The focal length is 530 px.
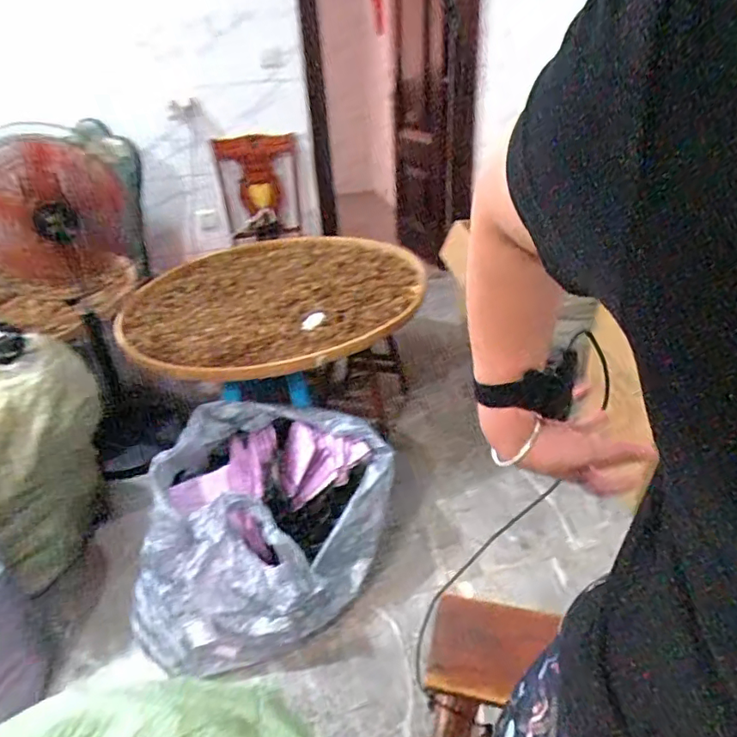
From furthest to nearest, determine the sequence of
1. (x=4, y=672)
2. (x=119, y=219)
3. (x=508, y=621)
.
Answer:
(x=119, y=219) → (x=4, y=672) → (x=508, y=621)

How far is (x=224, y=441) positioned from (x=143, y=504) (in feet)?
1.66

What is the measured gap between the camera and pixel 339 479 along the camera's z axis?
149.6 centimetres

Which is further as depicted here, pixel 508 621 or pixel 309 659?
pixel 309 659

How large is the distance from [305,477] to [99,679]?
2.315ft

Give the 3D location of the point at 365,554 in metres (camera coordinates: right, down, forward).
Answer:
(-0.008, 0.508, 1.443)

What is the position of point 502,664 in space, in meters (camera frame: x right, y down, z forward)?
(0.203, 0.449, 0.802)

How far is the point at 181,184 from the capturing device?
2.56 metres

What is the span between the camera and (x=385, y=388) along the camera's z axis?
2.20m

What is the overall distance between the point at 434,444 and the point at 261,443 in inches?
28.62

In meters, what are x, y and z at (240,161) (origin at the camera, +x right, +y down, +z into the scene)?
(-0.652, -1.053, 2.680)

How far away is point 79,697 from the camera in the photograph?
2.206 ft

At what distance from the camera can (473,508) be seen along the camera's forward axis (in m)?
1.72

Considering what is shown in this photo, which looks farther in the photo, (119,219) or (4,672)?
(119,219)

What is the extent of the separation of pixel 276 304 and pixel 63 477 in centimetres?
91.3

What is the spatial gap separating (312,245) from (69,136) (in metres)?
1.15

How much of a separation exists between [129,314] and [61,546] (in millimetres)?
863

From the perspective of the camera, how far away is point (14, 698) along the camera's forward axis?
1.18 meters

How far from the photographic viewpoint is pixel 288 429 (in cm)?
158.7

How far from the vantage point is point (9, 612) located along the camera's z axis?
128.9 centimetres

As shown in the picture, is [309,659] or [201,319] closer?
[309,659]

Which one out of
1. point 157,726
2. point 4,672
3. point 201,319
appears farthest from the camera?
point 201,319

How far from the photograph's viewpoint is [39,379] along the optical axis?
1.37 metres
